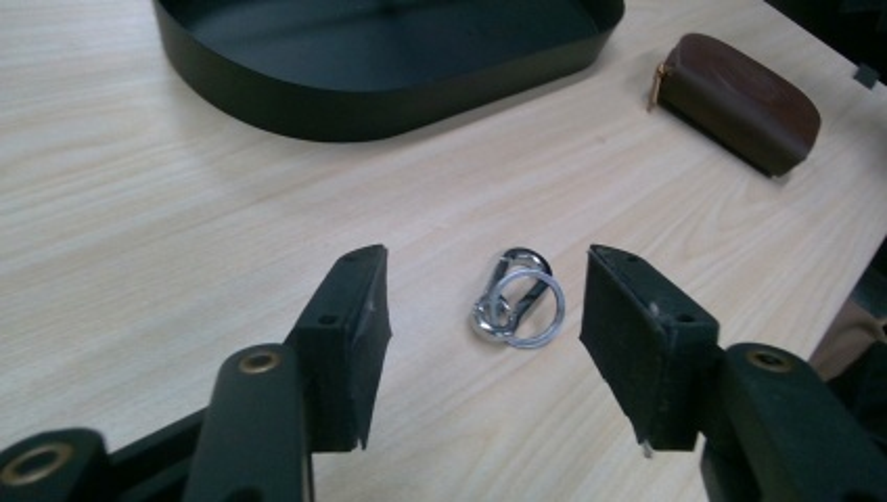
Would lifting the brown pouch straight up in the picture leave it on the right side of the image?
Yes
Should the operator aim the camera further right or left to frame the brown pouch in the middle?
Right
